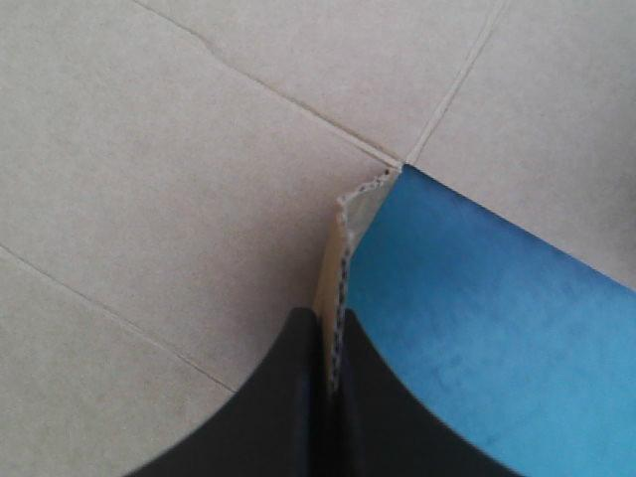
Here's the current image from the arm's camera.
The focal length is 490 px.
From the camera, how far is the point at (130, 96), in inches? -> About 6.9in.
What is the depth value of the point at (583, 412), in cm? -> Looks like 17.4cm.
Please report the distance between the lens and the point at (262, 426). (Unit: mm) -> Depth: 71mm.
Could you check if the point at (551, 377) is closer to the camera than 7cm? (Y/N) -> N
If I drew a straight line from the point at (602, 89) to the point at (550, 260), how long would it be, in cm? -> Somewhere around 5.8cm.
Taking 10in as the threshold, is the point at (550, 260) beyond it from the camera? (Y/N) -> N
